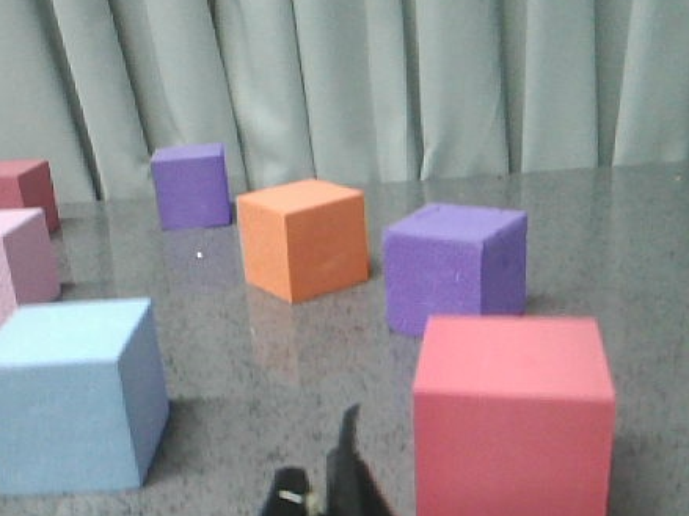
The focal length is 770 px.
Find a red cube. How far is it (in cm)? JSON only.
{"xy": [514, 392], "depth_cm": 24.0}
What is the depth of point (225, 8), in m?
0.728
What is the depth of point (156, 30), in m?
0.718
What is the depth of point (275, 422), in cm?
35.3
